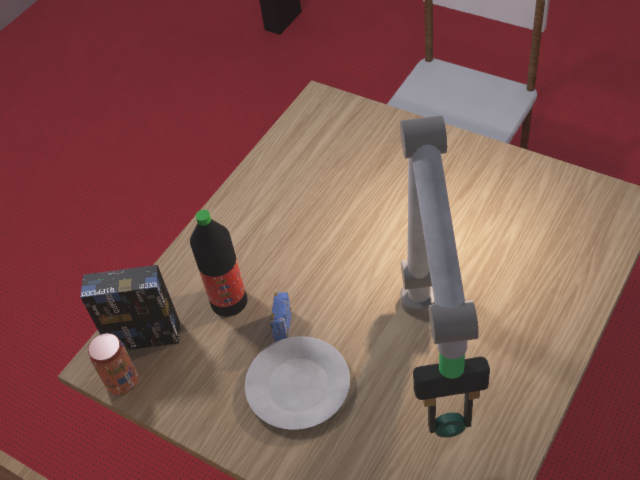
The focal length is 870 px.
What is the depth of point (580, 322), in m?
1.92
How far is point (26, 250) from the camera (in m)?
3.32
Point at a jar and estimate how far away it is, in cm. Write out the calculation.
Position in the image: (113, 364)
Edges: (97, 372), (128, 356)
Span in pixels = sqrt((128 - 97)^2 + (372 - 356)^2) = 35 px
Actual span ≈ 7.1 cm
Depth = focal length * actual span / span in pixels = 870 * 7.1 / 35 = 176.5 cm
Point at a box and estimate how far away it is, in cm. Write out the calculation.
Position in the image: (280, 316)
Edges: (277, 340), (284, 293)
Span in pixels = sqrt((284 - 277)^2 + (340 - 293)^2) = 48 px
Actual span ≈ 10.8 cm
Depth = focal length * actual span / span in pixels = 870 * 10.8 / 48 = 195.8 cm
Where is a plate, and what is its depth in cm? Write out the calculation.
Position in the image: (297, 382)
Edges: (245, 383), (349, 383)
Span in pixels = 349 - 245 = 104 px
Actual span ≈ 22.6 cm
Depth = focal length * actual span / span in pixels = 870 * 22.6 / 104 = 189.1 cm
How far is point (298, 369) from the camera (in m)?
1.91
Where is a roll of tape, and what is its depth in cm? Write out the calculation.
Position in the image: (450, 425)
Edges: (436, 425), (464, 425)
Span in pixels = 464 - 436 = 28 px
Actual span ≈ 5.6 cm
Depth = focal length * actual span / span in pixels = 870 * 5.6 / 28 = 174.0 cm
